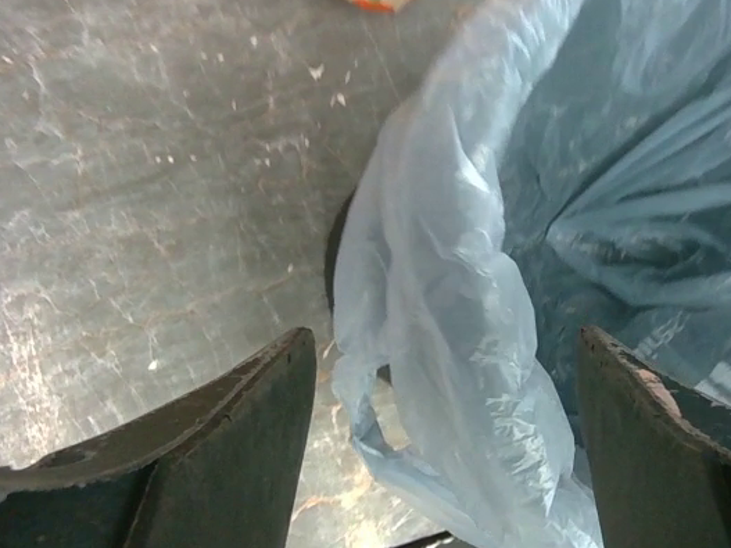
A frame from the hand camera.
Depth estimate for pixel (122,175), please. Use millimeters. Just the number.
398
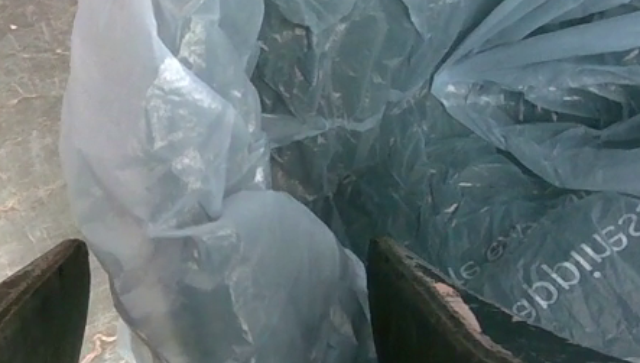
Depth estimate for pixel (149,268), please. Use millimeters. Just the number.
120
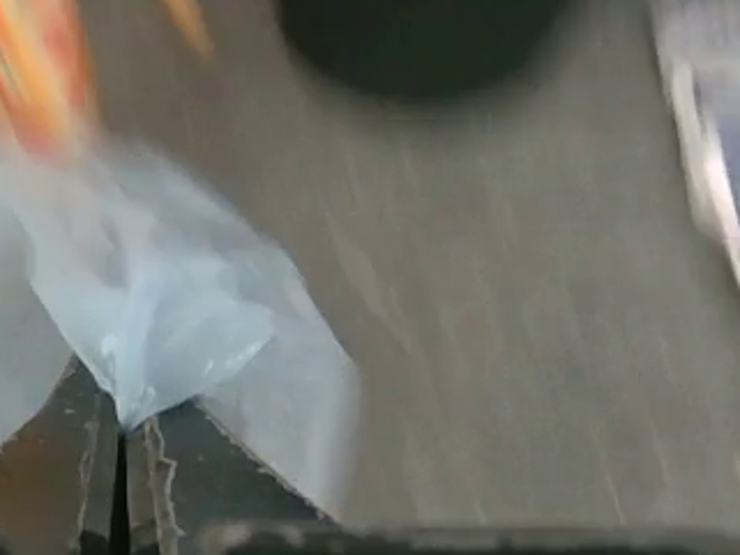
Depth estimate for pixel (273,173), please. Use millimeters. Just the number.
623
